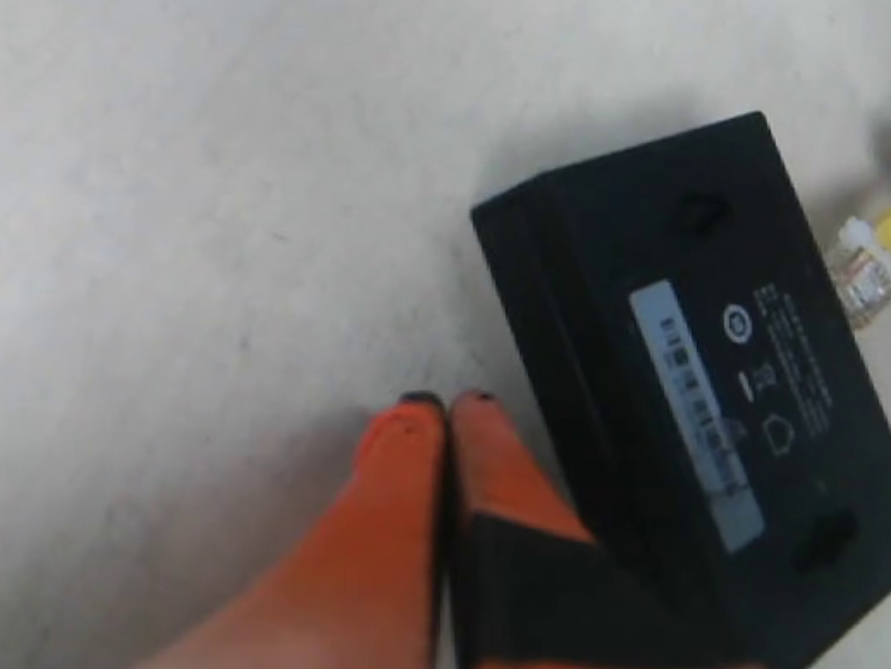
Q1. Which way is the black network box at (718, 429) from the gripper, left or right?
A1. right

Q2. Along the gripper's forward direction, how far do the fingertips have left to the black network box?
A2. 0.007 m

